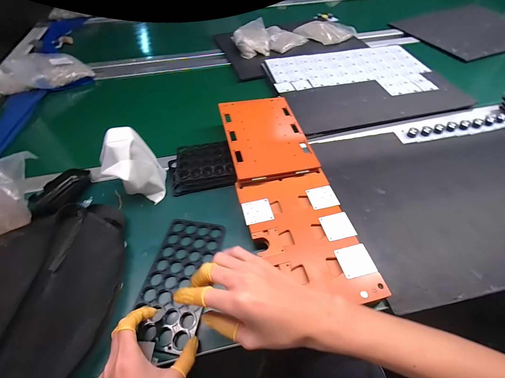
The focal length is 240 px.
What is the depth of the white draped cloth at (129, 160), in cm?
45.0
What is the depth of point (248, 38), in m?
0.829
